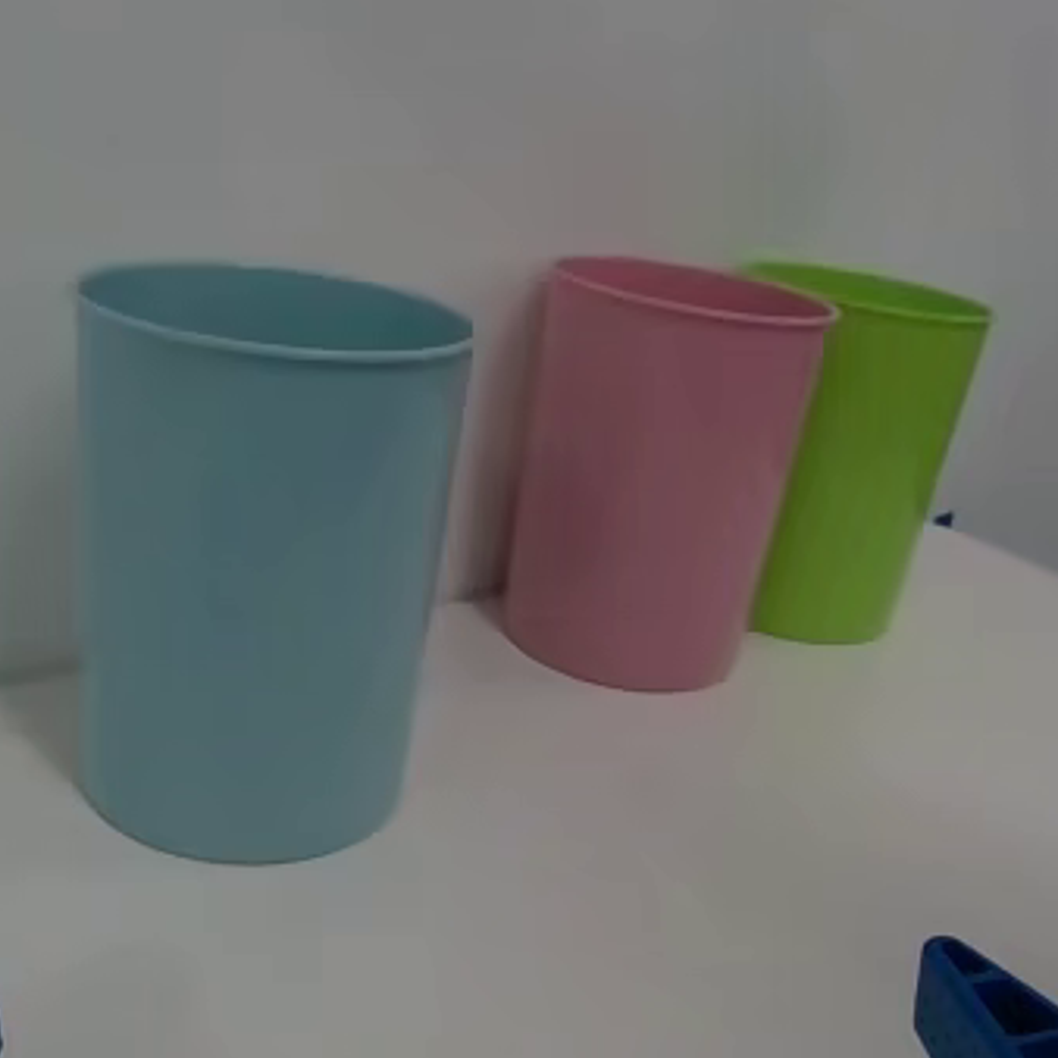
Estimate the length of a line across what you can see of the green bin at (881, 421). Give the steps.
Physical size: about 25.8 cm
Edge pixels: (826, 643), (872, 273)
Size in pixels = sqrt((872 - 826)^2 + (643 - 273)^2) = 373 px
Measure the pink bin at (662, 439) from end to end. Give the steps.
Physical size: about 26.6 cm
Edge pixels: (583, 678), (699, 272)
Size in pixels = sqrt((699 - 583)^2 + (678 - 272)^2) = 422 px
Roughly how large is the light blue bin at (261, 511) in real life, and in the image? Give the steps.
Physical size: about 26.4 cm
Edge pixels: (275, 270), (275, 859)
Size in pixels = 859 - 270 = 589 px
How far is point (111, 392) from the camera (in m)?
0.445
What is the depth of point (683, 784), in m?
0.628
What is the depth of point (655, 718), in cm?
69.9
